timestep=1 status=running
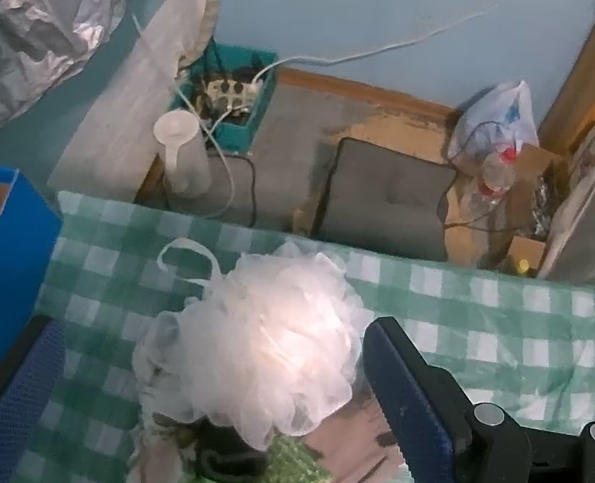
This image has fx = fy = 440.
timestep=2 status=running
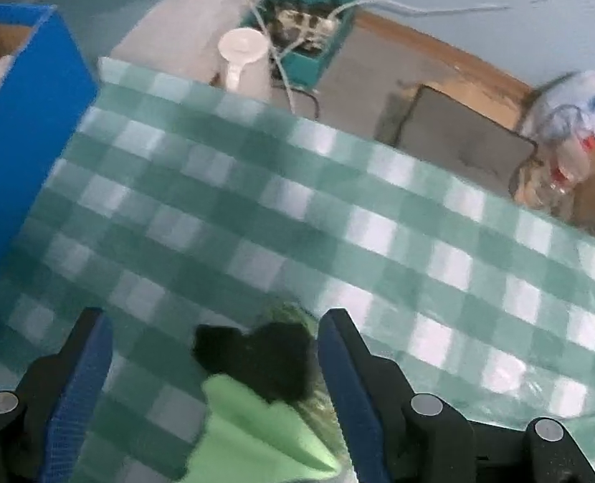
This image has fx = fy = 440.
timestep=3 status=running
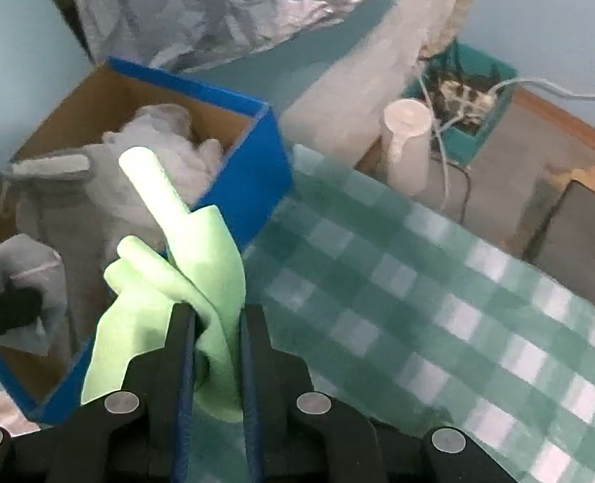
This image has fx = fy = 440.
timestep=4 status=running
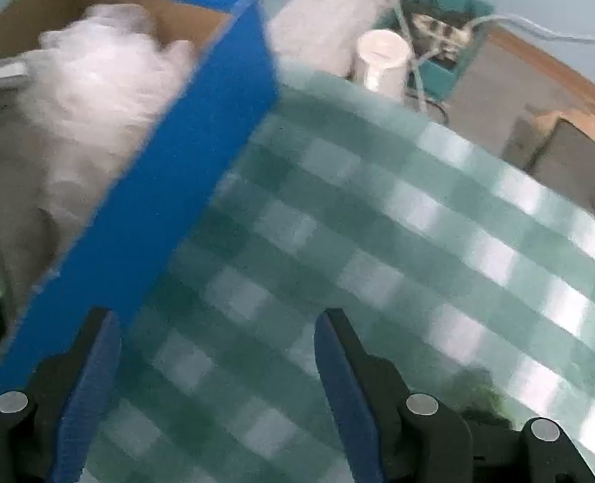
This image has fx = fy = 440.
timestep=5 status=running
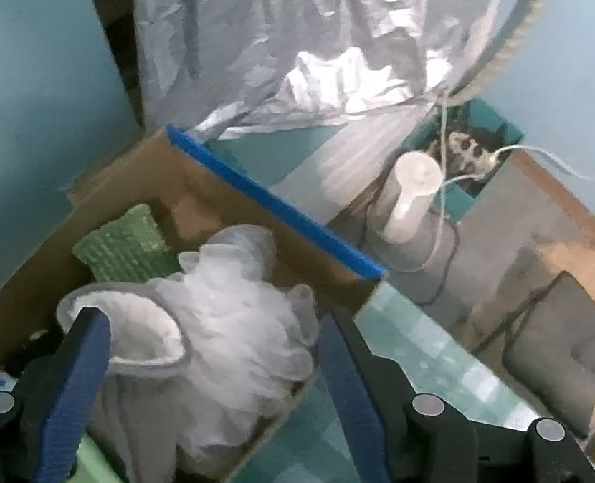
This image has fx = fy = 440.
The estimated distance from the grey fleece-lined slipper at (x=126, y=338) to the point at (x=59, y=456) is 206 mm.
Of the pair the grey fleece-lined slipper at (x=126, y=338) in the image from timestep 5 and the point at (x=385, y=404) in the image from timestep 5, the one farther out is the grey fleece-lined slipper at (x=126, y=338) in the image from timestep 5.
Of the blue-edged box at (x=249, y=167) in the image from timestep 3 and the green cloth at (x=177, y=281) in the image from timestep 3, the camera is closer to the green cloth.
